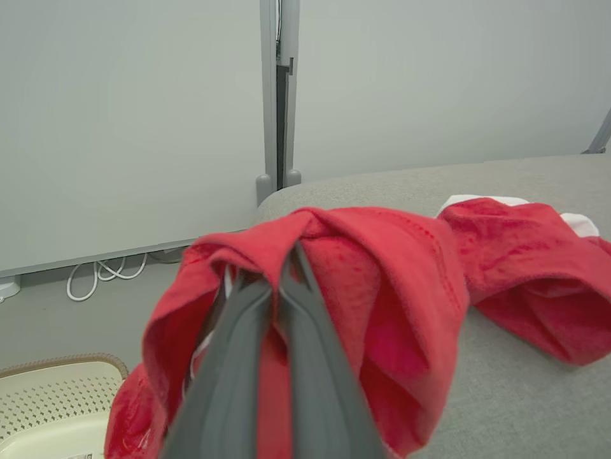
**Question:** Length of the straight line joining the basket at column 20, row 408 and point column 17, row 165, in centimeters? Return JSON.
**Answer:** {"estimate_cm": 45.5}

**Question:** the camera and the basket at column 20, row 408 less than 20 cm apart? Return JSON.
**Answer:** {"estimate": false}

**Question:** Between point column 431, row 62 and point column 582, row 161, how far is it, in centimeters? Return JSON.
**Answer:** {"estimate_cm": 36.8}

